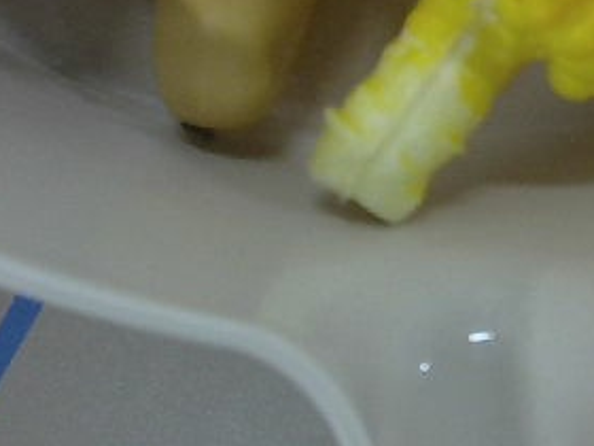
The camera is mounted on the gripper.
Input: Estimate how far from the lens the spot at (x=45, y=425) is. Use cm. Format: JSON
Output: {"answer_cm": 38.2}
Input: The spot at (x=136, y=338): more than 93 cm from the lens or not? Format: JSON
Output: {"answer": false}
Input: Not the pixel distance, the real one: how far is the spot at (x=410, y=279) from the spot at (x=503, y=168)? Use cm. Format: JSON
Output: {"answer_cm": 3.4}
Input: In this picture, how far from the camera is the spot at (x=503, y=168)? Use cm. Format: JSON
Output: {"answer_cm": 15.0}
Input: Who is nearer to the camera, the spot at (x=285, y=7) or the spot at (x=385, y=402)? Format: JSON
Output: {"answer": "spot at (x=385, y=402)"}
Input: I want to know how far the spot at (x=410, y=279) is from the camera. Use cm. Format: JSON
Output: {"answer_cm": 12.5}
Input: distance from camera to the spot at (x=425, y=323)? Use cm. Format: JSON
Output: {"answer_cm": 11.9}
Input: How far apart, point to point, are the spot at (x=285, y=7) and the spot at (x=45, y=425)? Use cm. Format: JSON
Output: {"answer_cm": 28.4}
